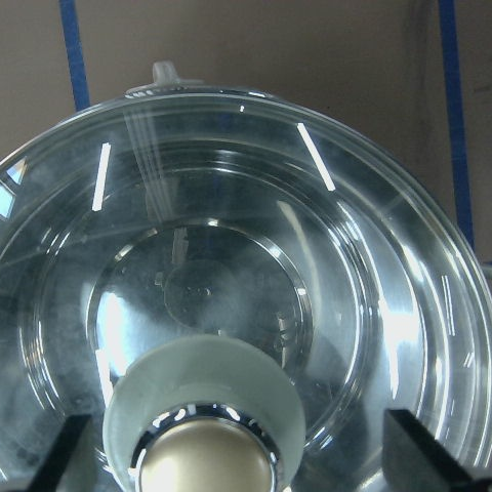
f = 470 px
### does the gripper need to shift left to line up with the pot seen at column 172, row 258
True or false?
True

### How far is the pot in front of your fingers, counting only the direction they point?
~4.1 inches

### If I want the jaws centered on the pot vertically in the wrist view, how far up or down do I go?
1.7 inches up

